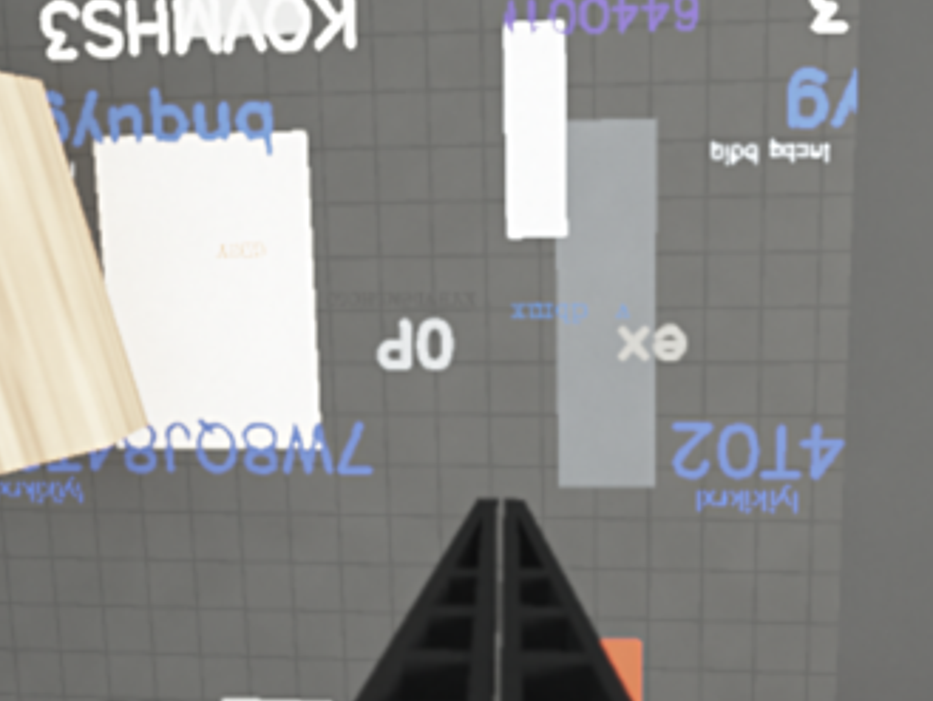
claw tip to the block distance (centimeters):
14
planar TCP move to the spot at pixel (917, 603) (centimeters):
right: 9 and down: 5
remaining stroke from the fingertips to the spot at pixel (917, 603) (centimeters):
8
